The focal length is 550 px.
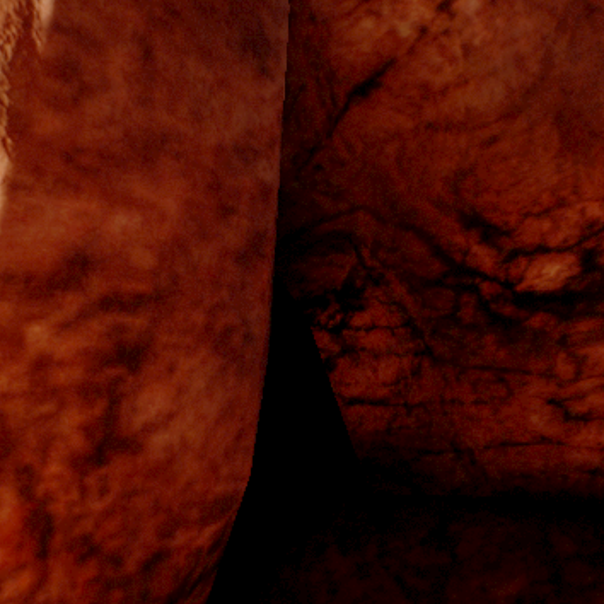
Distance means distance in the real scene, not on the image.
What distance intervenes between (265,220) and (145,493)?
6.36 feet

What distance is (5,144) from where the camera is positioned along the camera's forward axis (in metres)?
2.33

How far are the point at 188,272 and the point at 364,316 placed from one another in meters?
4.16

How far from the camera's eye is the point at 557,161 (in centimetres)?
561

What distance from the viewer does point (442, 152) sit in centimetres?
588

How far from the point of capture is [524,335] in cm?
652

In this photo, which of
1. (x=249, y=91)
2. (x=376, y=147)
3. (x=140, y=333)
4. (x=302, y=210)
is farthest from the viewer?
(x=302, y=210)

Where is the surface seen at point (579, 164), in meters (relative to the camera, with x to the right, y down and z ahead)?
(2.87, -1.43, 5.62)

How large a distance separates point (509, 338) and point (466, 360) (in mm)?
628

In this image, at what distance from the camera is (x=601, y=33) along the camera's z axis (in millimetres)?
5641

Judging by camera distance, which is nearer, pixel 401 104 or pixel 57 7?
pixel 57 7

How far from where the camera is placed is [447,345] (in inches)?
277

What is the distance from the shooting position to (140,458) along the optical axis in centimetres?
314

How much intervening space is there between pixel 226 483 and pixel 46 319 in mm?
1876

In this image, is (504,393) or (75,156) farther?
(504,393)

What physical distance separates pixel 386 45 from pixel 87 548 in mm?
5306

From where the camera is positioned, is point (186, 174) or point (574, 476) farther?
point (574, 476)

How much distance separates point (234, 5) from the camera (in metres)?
3.44

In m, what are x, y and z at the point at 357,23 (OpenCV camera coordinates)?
(0.60, -3.02, 5.85)

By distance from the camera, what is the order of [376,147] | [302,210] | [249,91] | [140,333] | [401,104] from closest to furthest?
[140,333]
[249,91]
[401,104]
[376,147]
[302,210]

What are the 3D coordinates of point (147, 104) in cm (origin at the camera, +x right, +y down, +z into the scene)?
(-84, -107, 294)

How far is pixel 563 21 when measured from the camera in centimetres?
549

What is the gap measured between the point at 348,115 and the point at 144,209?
4.07 metres
